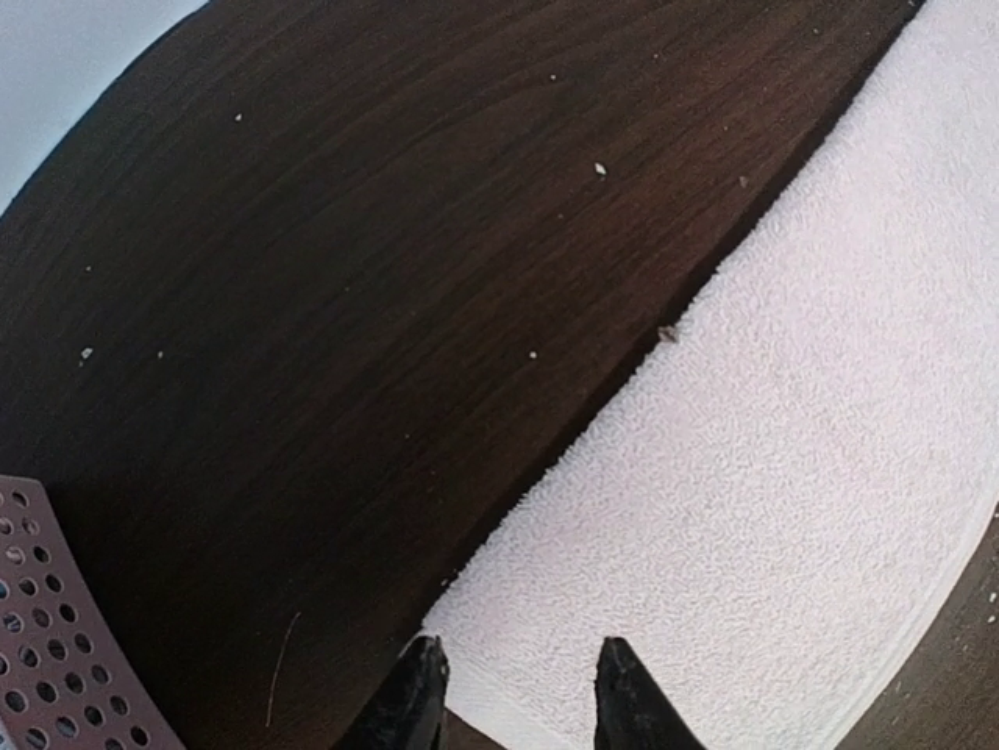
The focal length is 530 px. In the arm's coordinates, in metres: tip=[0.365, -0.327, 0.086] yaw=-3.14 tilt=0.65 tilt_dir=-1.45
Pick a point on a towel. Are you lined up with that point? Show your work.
Towel: at (768, 516)
Where the gripper would land if lowered straight down: (538, 599)
Offset right in the picture ≈ 0.080 m
Offset up in the picture ≈ 0.025 m
Picture right, in the arm's axes = (cos(yaw), sin(yaw)) = (cos(-3.14), sin(-3.14)) = (-1.000, -0.002)
Picture up, in the arm's axes = (-sin(yaw), cos(yaw)) = (0.002, -1.000)
Move = offset right × picture right + offset up × picture up = 0.080 × (-1.000, -0.002) + 0.025 × (0.002, -1.000) = (-0.080, -0.025) m
Target = tip + move = (0.365, -0.327) + (-0.080, -0.025) = (0.285, -0.352) m
Length of the move = √((-0.080)² + (-0.025)²) = 0.084 m
Lined up (within 0.02 m)? 0.084 ≥ 0.02, so no
